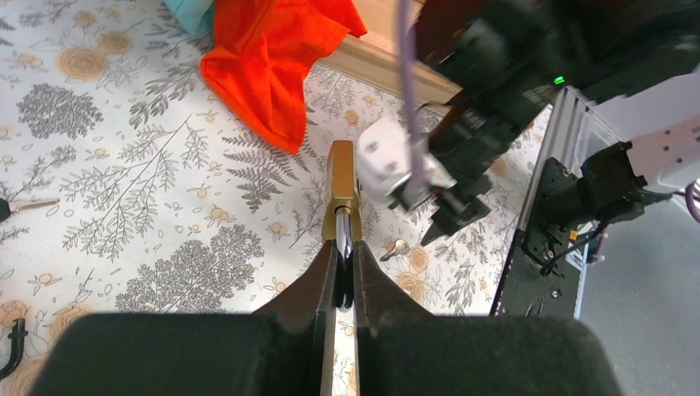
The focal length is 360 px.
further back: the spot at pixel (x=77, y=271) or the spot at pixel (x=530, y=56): spot at pixel (x=77, y=271)
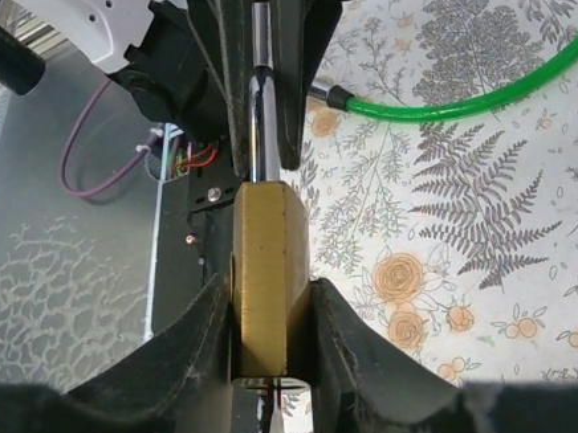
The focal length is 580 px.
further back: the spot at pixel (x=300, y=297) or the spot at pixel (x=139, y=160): spot at pixel (x=139, y=160)
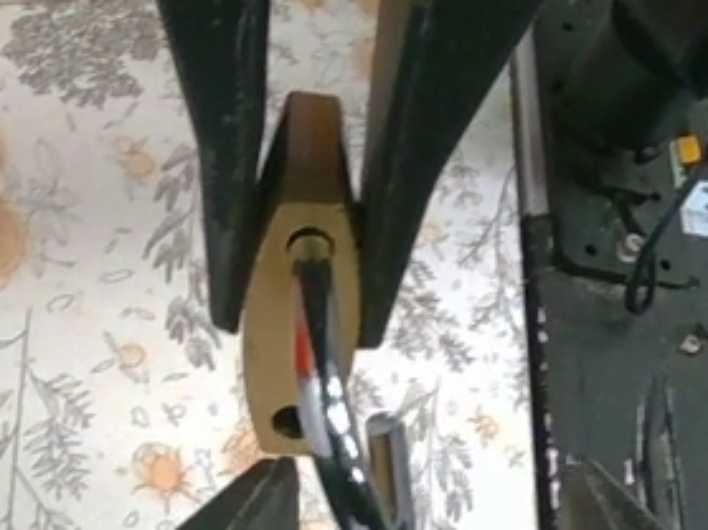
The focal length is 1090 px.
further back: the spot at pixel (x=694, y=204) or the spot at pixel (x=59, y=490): spot at pixel (x=694, y=204)
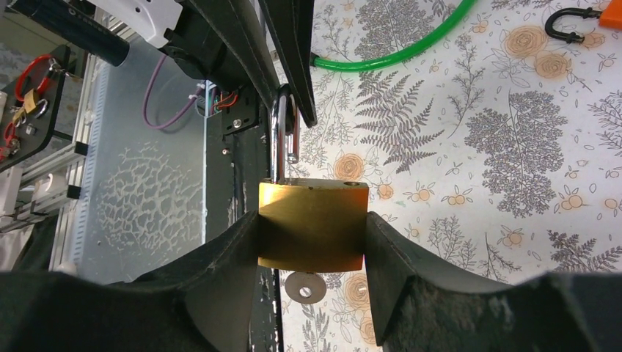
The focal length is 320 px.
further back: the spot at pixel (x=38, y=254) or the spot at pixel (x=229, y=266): spot at pixel (x=38, y=254)
